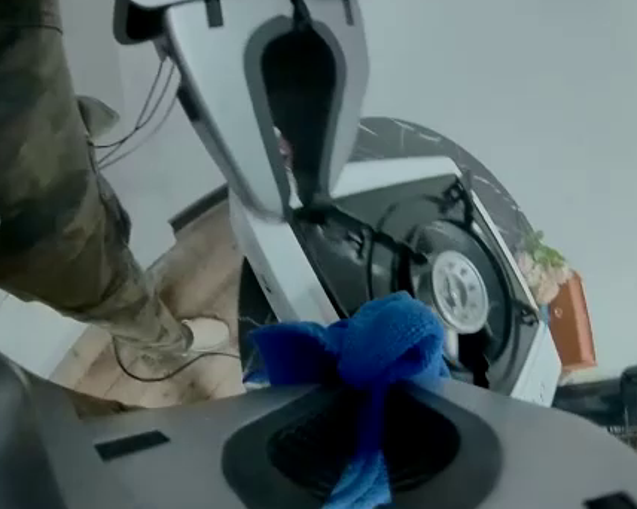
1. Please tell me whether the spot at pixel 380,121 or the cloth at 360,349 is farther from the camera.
the spot at pixel 380,121
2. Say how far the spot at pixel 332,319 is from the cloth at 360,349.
~2.6cm
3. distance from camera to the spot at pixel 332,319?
~11.3cm
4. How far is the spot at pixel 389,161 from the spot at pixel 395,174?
~1.6cm
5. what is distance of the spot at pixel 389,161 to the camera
~17.8cm
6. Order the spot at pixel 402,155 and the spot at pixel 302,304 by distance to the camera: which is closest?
the spot at pixel 302,304
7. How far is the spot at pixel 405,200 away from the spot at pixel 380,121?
~27.1cm
